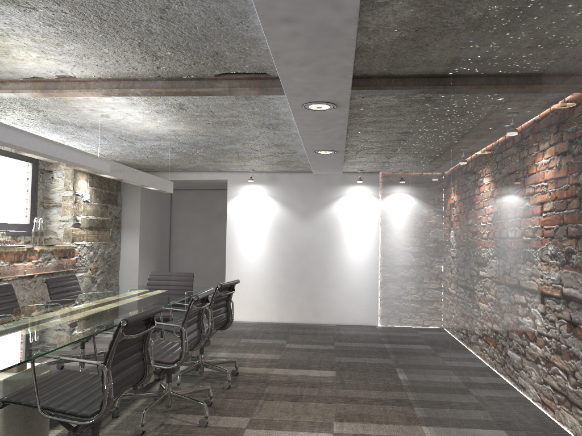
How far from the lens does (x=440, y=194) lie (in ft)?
9.64

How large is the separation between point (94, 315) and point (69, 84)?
1427 mm

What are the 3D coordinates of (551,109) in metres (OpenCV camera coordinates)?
(0.74, -0.31, 1.43)

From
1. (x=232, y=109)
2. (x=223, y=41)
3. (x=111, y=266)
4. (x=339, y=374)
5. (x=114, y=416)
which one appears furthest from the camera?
(x=111, y=266)

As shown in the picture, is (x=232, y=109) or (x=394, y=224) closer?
(x=232, y=109)

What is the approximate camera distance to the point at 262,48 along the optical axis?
2.52m

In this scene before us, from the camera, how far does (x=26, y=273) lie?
16.7ft

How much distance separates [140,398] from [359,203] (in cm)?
427

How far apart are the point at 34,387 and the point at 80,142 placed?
3537mm

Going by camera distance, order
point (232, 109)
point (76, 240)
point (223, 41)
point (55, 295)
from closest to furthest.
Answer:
point (223, 41) < point (232, 109) < point (55, 295) < point (76, 240)

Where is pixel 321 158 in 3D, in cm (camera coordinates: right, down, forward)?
(31, -60, 510)

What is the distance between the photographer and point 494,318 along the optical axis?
191 cm

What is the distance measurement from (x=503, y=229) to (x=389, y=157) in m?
4.06

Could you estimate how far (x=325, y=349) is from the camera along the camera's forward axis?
547 centimetres

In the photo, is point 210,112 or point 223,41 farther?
point 210,112

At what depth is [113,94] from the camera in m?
3.07

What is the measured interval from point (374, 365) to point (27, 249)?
3.66m

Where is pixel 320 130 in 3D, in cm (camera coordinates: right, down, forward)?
(22, -66, 376)

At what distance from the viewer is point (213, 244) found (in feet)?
28.4

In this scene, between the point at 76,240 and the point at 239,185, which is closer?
the point at 76,240

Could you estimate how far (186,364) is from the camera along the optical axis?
4.21 metres

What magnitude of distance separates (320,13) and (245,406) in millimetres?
2761

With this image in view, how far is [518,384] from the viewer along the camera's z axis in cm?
165
